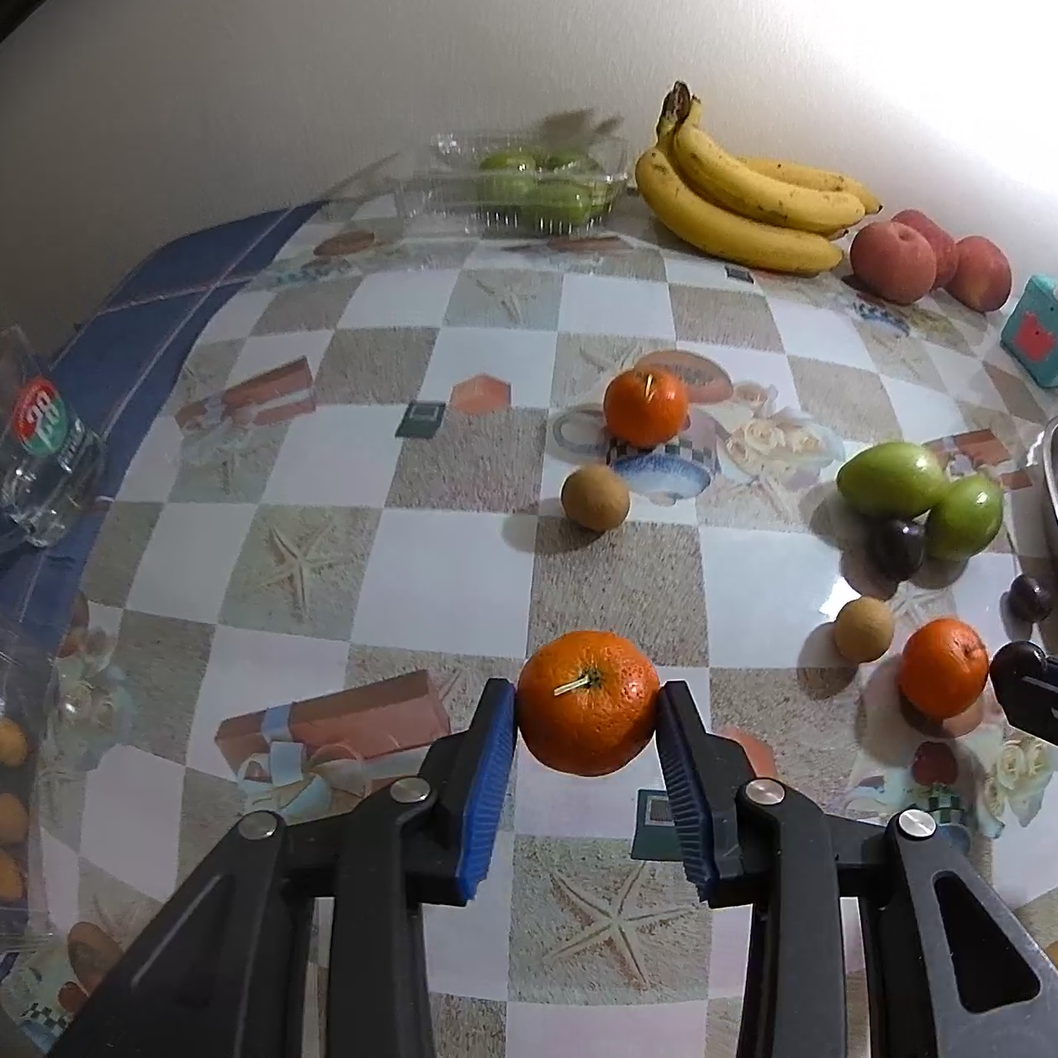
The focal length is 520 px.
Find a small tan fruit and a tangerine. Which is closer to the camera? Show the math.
Small tan fruit: at (863, 631), depth: about 17.1 cm
Tangerine: at (587, 691), depth: about 11.1 cm
Compare the depths: 11.1 < 17.1
Closer: tangerine
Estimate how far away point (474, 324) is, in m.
0.270
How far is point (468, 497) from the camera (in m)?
0.215
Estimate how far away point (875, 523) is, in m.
0.210
